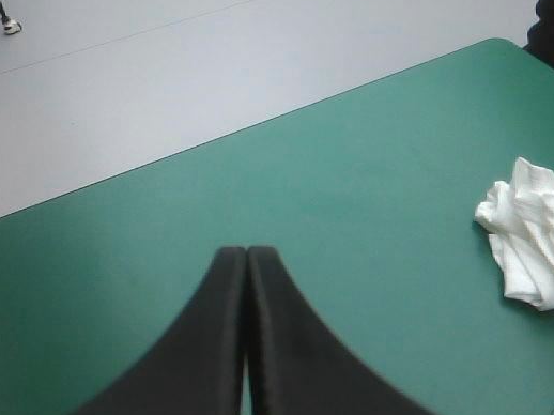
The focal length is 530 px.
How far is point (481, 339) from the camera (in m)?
0.57
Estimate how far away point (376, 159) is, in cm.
76.6
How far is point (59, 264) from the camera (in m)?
0.67
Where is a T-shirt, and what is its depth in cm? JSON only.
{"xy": [543, 246], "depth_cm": 60.7}
